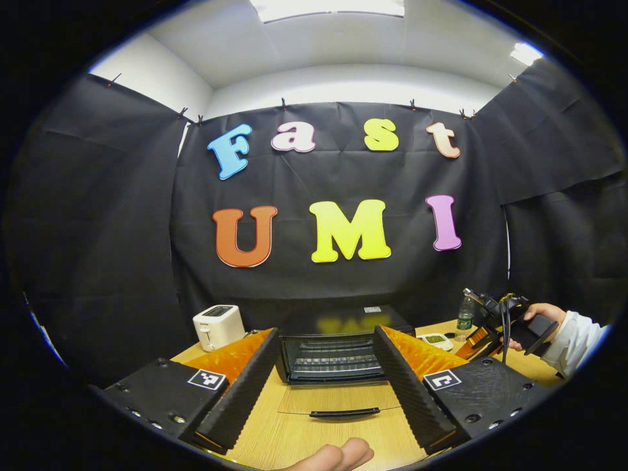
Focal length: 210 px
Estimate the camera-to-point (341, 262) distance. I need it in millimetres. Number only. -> 817
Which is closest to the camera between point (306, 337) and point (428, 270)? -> point (306, 337)
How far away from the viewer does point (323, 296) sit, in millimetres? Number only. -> 790
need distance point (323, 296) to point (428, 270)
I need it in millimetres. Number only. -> 458
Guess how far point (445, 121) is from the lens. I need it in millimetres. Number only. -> 880
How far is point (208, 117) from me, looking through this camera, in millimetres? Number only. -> 1087
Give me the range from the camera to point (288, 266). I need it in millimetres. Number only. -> 829
